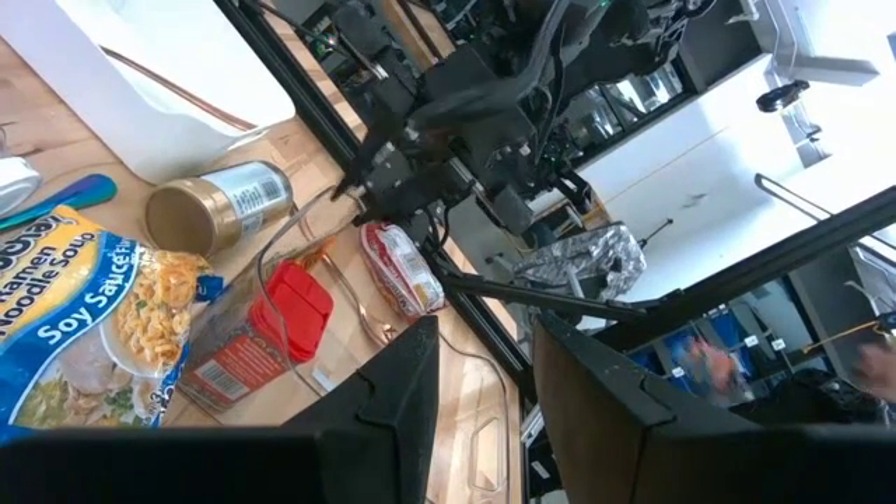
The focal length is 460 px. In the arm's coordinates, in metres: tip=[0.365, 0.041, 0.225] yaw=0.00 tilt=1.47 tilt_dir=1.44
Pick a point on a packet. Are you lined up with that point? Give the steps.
Packet: at (98, 293)
Spot straight below the gripper: below the picture
Gap right in the picture ≈ -0.072 m
Gap up in the picture ≈ 0.099 m
Picture right, in the arm's axes = (cos(yaw), sin(yaw)) = (cos(0.00), sin(0.00)) = (1.000, 0.000)
Picture up, in the arm's axes = (-sin(yaw), cos(yaw)) = (0.000, 1.000)
Move = gap right × picture right + gap up × picture up = -0.072 × (1.000, 0.000) + 0.099 × (0.000, 1.000) = (-0.072, 0.099) m
Goal = tip + move = (0.365, 0.041) + (-0.072, 0.099) = (0.293, 0.140) m
Distance to move = √((-0.072)² + 0.099²) = 0.122 m
Lined up (within 0.02 m)? 0.122 ≥ 0.02, so no
